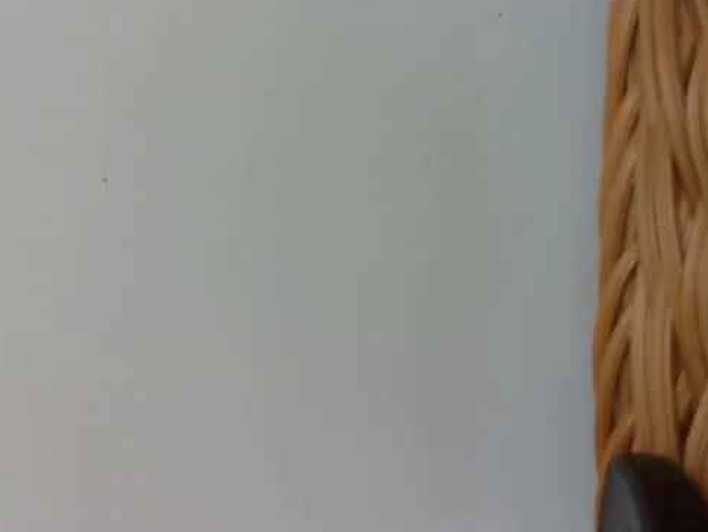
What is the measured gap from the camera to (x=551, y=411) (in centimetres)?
24.6

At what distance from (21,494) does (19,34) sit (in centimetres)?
10.6

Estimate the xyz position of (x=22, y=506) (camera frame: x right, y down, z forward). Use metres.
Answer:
(-0.075, 0.054, 0.208)

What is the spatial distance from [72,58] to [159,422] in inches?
3.51

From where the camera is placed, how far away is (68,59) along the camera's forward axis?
0.715 feet

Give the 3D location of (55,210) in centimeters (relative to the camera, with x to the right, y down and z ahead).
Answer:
(-7.0, -1.3, 21.5)

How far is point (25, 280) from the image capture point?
0.21 m

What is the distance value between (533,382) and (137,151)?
12.0 centimetres

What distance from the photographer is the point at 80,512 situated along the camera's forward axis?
0.693 ft

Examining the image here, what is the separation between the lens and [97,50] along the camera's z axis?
22.0cm

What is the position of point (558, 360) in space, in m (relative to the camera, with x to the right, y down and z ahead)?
(0.056, 0.026, 0.246)

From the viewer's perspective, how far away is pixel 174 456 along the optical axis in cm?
21.7

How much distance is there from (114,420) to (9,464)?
0.02 m

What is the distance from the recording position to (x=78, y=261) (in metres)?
0.22

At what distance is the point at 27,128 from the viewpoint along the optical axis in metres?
0.21

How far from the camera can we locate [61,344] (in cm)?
21.3

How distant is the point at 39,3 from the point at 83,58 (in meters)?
0.02
